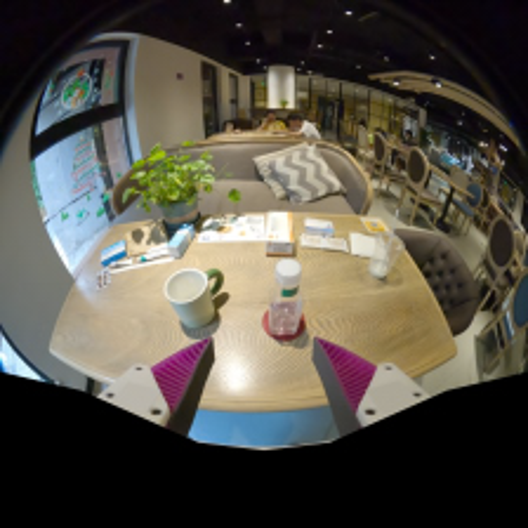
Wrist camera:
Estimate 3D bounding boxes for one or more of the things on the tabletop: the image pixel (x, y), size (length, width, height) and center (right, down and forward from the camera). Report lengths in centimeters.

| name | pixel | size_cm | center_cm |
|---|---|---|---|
| white mug | [187, 291] | [11.4, 9.0, 9.7] | [-13.6, 7.7, 39.3] |

